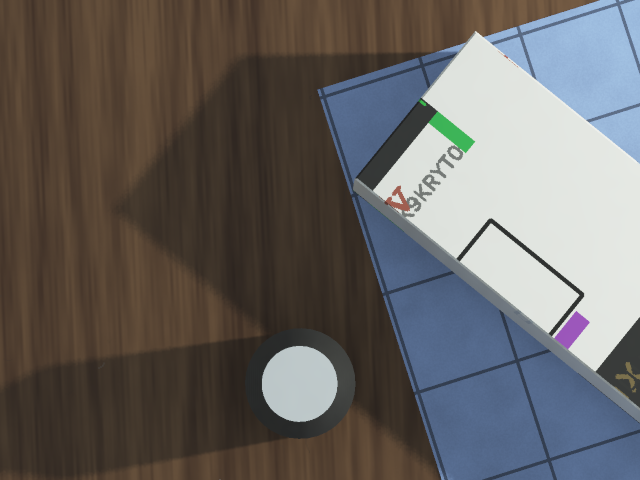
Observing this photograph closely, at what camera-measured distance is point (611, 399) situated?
104.4 centimetres

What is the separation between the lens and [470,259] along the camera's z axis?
0.989 m

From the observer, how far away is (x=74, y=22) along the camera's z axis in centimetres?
106.0

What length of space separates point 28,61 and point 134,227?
0.283ft

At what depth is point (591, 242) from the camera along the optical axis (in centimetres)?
98.9

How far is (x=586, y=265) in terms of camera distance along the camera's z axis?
98.9 centimetres

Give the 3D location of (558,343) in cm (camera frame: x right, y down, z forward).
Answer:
(9.7, 4.2, 98.8)

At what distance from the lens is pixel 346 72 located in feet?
3.474

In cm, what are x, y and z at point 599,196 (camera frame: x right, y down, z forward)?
(11.4, -1.8, 99.0)

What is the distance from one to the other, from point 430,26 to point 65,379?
22.1 cm

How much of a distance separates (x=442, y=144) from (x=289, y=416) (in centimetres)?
12.9

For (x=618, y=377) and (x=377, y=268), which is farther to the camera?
(x=377, y=268)

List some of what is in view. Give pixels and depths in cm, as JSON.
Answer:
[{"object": "bottle", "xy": [300, 383], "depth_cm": 96.0}]

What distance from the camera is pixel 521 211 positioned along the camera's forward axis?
990mm

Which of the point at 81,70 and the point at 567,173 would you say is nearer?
the point at 567,173

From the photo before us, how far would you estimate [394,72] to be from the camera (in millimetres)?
1058

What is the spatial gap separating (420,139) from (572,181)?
0.064 m
